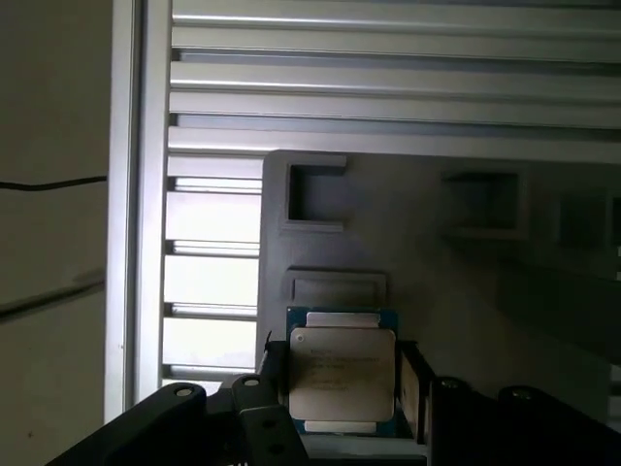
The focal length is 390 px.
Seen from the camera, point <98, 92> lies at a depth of 105.8 centimetres.
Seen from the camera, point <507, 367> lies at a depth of 23.3 centimetres.
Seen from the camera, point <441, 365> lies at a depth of 23.4 centimetres.
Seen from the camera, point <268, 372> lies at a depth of 12.8 centimetres.
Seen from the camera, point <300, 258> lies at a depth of 23.1 centimetres.
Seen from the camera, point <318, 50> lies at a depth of 23.4 centimetres.
